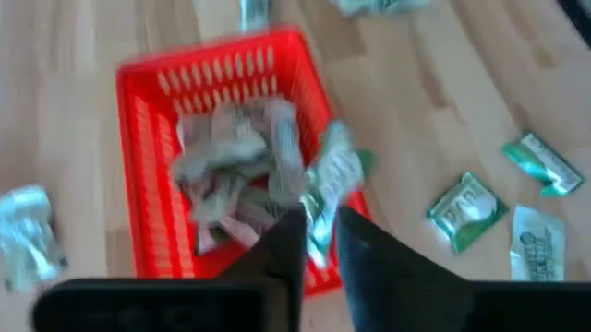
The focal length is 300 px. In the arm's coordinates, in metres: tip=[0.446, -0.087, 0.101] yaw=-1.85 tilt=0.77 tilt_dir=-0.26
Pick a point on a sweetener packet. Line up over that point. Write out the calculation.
Sweetener packet: at (538, 245)
Where the gripper would land: (316, 255)
Gap right in the picture ~ 0.145 m
Gap up in the picture ~ 0.005 m
Picture right, in the arm's axes = (cos(yaw), sin(yaw)) = (cos(-1.85), sin(-1.85)) = (-0.276, -0.961)
Picture up, in the arm's axes = (-sin(yaw), cos(yaw)) = (0.961, -0.276)
Move = gap right * picture right + gap up * picture up = 0.145 * (-0.276, -0.961) + 0.005 * (0.961, -0.276) = (-0.035, -0.141) m
Target = tip + move = (0.446, -0.087) + (-0.035, -0.141) = (0.411, -0.228) m
Length of the move = sqrt((-0.035)**2 + (-0.141)**2) = 0.145 m
Lined up before the move (within 0.02 m)? 0.145 >= 0.02, so no
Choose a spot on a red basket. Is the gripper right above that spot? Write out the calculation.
Red basket: at (173, 84)
Where the gripper would land: (316, 255)
Gap right in the picture ~ -0.092 m
Gap up in the picture ~ 0.102 m
Picture right, in the arm's axes = (cos(yaw), sin(yaw)) = (cos(-1.85), sin(-1.85)) = (-0.276, -0.961)
Picture up, in the arm's axes = (-sin(yaw), cos(yaw)) = (0.961, -0.276)
Move = gap right * picture right + gap up * picture up = -0.092 * (-0.276, -0.961) + 0.102 * (0.961, -0.276) = (0.123, 0.060) m
Target = tip + move = (0.446, -0.087) + (0.123, 0.060) = (0.569, -0.027) m
Length of the move = sqrt(0.123**2 + 0.060**2) = 0.137 m
Lined up (within 0.02 m)? 0.137 >= 0.02, so no
